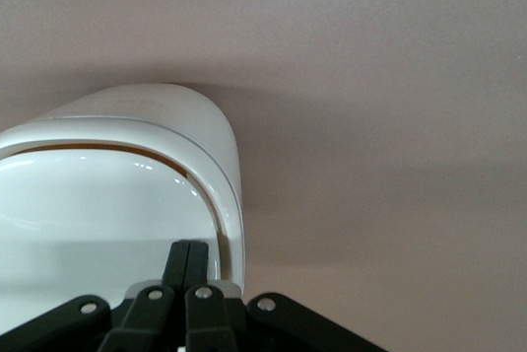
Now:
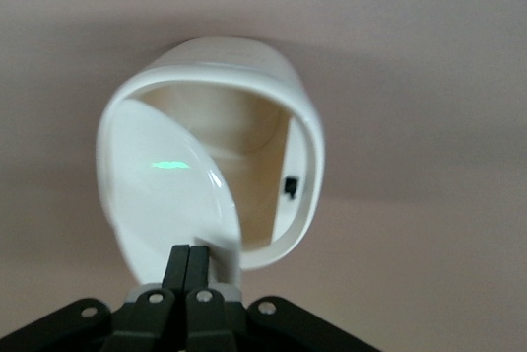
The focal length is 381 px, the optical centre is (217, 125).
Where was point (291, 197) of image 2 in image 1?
hidden
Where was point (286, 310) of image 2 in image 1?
on the gripper
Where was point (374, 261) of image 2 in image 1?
hidden
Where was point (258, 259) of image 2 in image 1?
out of view
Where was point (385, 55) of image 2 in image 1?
[327, 108]
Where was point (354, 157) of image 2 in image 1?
[302, 223]
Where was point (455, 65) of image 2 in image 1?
[405, 117]
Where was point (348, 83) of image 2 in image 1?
[288, 140]
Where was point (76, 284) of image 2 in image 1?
out of view
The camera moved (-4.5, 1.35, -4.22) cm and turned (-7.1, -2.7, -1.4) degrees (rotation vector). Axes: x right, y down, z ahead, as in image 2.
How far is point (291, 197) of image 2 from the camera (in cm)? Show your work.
Match in image 1: hidden, so can't triangulate
Depth by eye ≈ 22.4 cm
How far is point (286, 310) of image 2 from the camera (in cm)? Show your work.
Match in image 1: it moves with the camera, so can't triangulate
Depth by eye ≈ 10.0 cm
